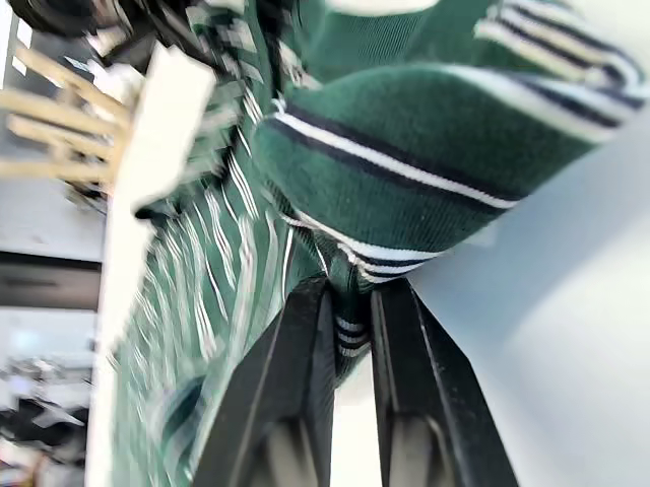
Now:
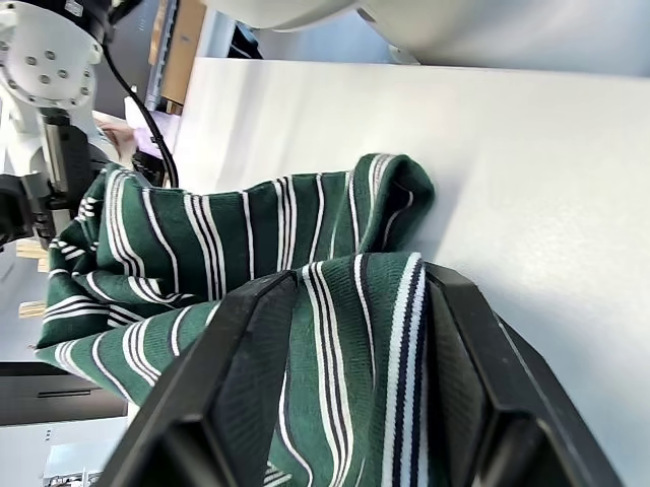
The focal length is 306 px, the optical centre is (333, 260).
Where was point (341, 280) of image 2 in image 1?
moved
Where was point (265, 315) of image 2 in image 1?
on the gripper
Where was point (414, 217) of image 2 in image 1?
moved
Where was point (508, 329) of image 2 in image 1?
on the gripper
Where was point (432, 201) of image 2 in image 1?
moved
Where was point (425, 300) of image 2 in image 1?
moved
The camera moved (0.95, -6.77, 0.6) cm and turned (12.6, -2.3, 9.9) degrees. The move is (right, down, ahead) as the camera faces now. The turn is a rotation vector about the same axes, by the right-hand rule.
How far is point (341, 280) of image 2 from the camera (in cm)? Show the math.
Same point in image 1: it moved, so can't triangulate
Depth by eye ≈ 9.8 cm
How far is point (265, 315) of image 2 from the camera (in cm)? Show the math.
Same point in image 1: it moves with the camera, so can't triangulate
Depth by eye ≈ 7.6 cm
